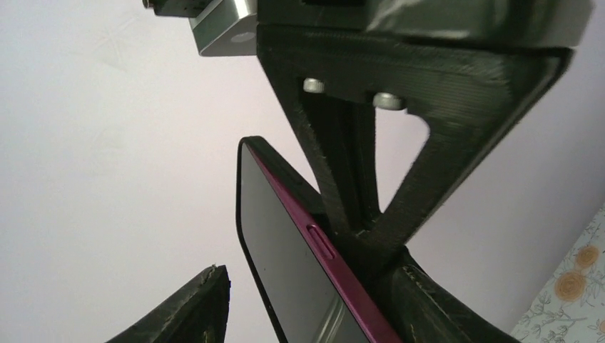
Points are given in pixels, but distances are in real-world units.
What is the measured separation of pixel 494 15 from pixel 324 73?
1.41 inches

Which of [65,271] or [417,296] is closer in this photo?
[417,296]

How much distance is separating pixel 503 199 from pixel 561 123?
11.9 cm

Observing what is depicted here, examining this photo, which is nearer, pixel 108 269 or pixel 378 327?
pixel 378 327

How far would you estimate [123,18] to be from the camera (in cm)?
46.4

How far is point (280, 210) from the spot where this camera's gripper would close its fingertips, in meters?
0.042

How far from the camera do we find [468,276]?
42.7cm

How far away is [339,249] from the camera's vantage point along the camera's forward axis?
108 millimetres

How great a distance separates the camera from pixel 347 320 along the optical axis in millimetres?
94

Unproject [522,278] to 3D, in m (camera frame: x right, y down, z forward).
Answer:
(0.298, 0.146, 0.416)

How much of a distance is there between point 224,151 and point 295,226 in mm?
364

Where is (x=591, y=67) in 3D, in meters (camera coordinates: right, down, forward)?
(0.357, -0.128, 0.380)

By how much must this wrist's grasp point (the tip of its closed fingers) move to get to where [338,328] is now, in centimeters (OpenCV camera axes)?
(0.9, 1.7, 0.5)

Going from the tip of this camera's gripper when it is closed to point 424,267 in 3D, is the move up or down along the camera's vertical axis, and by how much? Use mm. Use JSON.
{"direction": "down", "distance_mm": 102}

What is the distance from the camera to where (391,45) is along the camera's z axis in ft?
0.192

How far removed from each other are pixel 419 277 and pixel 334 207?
3.4 cm

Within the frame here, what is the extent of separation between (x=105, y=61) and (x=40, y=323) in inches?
18.52

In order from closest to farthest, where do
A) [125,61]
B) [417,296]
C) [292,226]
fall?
1. [417,296]
2. [292,226]
3. [125,61]

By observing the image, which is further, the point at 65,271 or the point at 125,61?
the point at 65,271

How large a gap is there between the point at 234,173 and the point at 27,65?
0.387 metres

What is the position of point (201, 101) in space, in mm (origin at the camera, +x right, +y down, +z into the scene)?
(-152, -102, 458)

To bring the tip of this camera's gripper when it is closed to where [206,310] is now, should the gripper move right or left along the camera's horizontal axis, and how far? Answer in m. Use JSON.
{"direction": "left", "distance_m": 0.026}

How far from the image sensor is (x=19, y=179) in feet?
1.699

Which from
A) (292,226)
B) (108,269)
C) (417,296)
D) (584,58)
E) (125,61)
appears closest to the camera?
(417,296)

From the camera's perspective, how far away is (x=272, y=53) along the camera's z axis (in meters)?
0.080

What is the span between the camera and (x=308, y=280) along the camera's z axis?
4.58 inches

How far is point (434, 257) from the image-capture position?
0.431 metres
